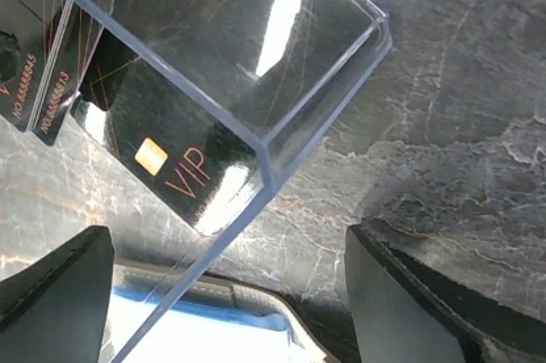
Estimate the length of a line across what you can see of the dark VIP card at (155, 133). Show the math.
True size: about 5.8 cm
Edges: (85, 76), (242, 204)
Size in the image = sqrt((242 - 85)^2 + (204 - 76)^2) = 203 px
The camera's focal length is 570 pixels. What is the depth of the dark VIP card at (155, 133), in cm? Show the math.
Depth = focal length * true size / size in the image = 570 * 5.8 / 203 = 16.3 cm
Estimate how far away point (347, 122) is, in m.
0.137
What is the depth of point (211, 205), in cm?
16.5
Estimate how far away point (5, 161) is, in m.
0.220
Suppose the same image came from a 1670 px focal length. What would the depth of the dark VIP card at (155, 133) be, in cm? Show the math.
Depth = focal length * true size / size in the image = 1670 * 5.8 / 203 = 47.7 cm
